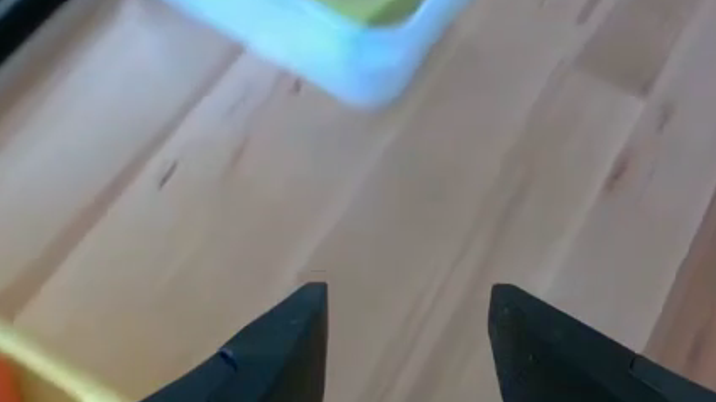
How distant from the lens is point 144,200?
0.244 metres

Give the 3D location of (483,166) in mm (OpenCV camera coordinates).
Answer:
(57, -16, 248)

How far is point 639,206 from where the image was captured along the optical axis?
239 millimetres

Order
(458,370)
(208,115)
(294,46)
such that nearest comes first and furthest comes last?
(458,370) → (294,46) → (208,115)

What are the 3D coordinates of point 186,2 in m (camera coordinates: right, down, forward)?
(-0.084, -0.098, 0.274)

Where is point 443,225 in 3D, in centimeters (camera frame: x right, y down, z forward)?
(3.7, 1.1, 23.7)

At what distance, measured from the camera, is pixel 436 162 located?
9.79 inches

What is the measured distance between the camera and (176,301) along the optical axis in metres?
0.226

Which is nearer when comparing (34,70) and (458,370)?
(458,370)

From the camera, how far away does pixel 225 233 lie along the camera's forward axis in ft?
0.779

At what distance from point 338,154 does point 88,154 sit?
11.5 centimetres

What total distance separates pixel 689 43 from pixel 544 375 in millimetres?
258

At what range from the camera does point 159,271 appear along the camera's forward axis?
23.2 cm

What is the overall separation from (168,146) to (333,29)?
0.101 meters

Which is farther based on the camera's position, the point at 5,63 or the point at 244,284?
the point at 5,63

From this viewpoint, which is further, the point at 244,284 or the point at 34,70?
the point at 34,70

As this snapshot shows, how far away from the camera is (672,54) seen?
26.9 centimetres

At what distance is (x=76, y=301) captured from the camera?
0.746ft

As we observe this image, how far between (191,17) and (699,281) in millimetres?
268

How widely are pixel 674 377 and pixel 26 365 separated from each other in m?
0.232

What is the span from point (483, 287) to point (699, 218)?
0.337 ft

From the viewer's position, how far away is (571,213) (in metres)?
0.238

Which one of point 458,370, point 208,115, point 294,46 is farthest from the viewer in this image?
point 208,115
